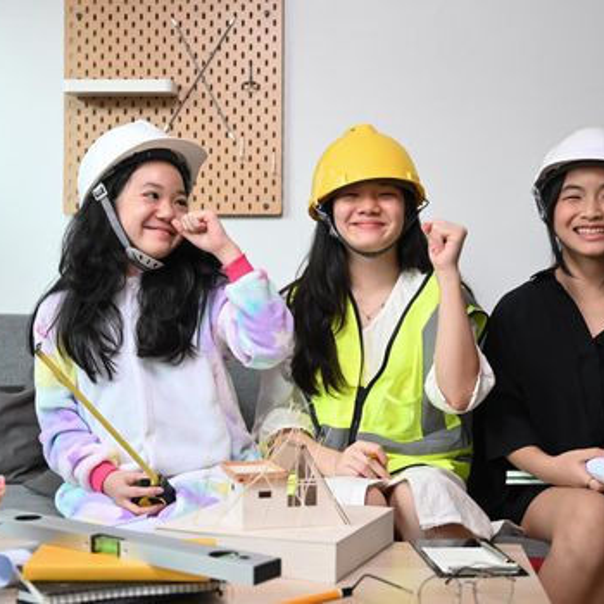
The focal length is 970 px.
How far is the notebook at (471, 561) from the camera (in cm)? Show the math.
Endpoints: (413, 543), (527, 574)
Actual size: about 16.2 cm
Apparent size = sqrt((527 - 413)^2 + (574 - 543)^2) = 118 px
Depth = focal length * actual size / apparent size = 970 * 16.2 / 118 = 133.2 cm
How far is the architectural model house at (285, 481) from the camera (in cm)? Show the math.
Endpoints: (226, 516), (347, 517)
Actual size: about 16.8 cm
Apparent size = sqrt((347 - 226)^2 + (517 - 516)^2) = 121 px
Depth = focal length * actual size / apparent size = 970 * 16.8 / 121 = 134.7 cm
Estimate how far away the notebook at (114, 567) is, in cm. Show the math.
Endpoints: (26, 578), (207, 578)
Actual size: about 20.9 cm
Apparent size = 207 - 26 = 181 px
Depth = focal length * actual size / apparent size = 970 * 20.9 / 181 = 112.0 cm
